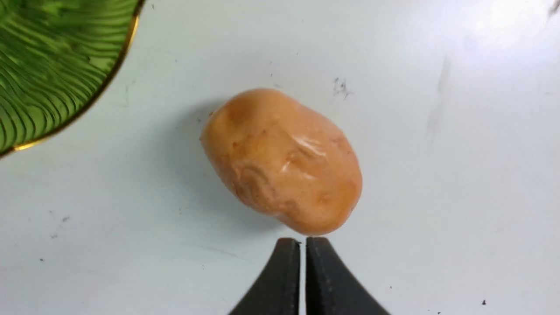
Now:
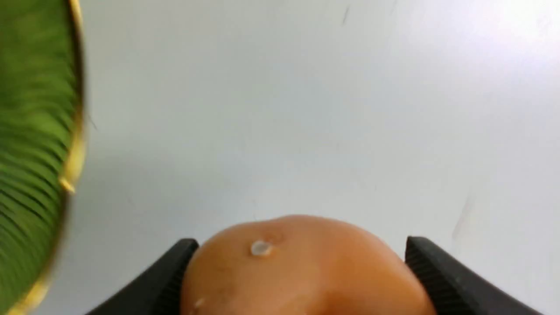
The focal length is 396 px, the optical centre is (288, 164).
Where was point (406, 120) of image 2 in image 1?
[365, 66]
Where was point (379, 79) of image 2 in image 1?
[343, 41]
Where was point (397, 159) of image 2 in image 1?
[365, 93]
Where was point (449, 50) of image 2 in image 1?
[382, 23]
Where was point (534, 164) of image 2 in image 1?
[461, 94]
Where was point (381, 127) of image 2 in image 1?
[350, 71]
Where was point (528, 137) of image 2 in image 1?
[451, 75]
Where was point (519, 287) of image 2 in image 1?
[484, 197]
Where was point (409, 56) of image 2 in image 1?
[358, 27]
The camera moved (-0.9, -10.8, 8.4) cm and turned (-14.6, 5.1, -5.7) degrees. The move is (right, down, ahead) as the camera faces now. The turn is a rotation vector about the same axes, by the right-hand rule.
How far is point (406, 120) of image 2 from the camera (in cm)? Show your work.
Match in image 1: (365, 66)
Lens distortion: small
Without the rotation = (365, 66) rotated by (14.6, -5.1, 5.7) degrees = (350, -41)
Disparity in y = -41 - 120 = -161 px
Pixels from centre = -41 - 164 = -205 px
Depth = (focal length * move down - pixels from centre * move ahead) / disparity = (396 * (-10.8) - (-205) * 8.4) / (-161) = (-4276.8 - (-1722)) / (-161) = -2554.8 / (-161) = 15.9 cm
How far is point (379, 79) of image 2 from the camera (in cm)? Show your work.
Match in image 1: (343, 41)
Lens distortion: small
Without the rotation = (343, 41) rotated by (14.6, -5.1, 5.7) degrees = (330, -75)
Disparity in y = -75 - 79 = -154 px
Pixels from centre = -75 - 164 = -239 px
Depth = (focal length * move down - pixels from centre * move ahead) / disparity = (396 * (-10.8) - (-239) * 8.4) / (-154) = (-4276.8 - (-2007.6)) / (-154) = -2269.2 / (-154) = 14.7 cm
